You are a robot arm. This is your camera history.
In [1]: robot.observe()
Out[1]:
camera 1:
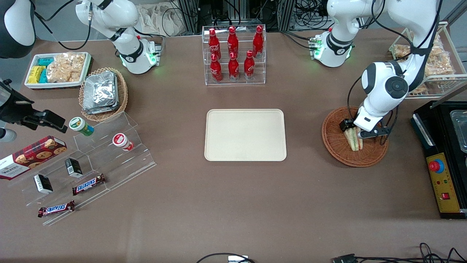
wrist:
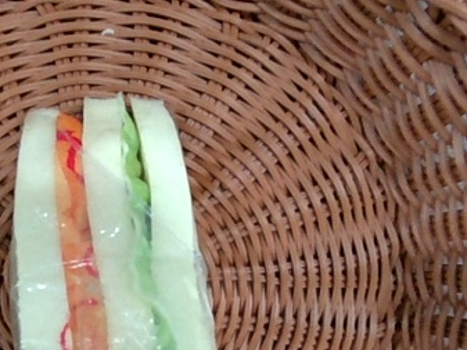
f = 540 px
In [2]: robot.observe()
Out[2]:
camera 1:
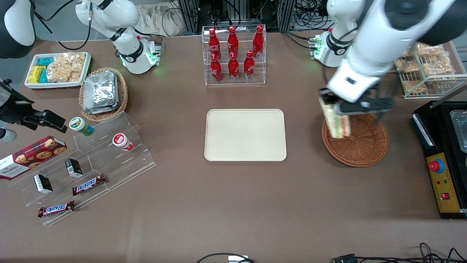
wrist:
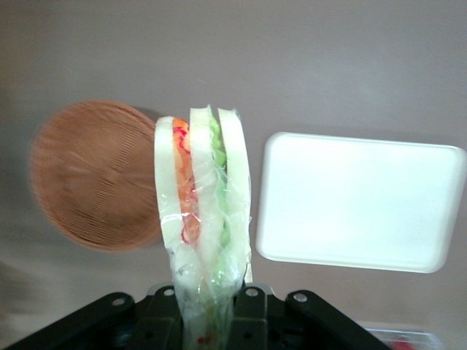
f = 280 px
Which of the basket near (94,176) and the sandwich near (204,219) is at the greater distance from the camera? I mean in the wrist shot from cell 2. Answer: basket
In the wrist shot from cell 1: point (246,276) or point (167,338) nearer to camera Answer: point (167,338)
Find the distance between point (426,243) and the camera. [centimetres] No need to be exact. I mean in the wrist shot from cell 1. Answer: 19
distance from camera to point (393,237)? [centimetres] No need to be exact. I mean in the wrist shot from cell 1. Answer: 20
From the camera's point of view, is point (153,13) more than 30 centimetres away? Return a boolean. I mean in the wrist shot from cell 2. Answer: true
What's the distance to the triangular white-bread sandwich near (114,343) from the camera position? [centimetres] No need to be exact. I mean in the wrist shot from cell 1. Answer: 12
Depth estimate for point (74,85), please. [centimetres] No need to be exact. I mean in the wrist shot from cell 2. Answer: 55
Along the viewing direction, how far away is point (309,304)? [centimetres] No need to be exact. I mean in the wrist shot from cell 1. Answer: 20
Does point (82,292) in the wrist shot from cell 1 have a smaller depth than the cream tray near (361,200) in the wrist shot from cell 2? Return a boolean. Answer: true
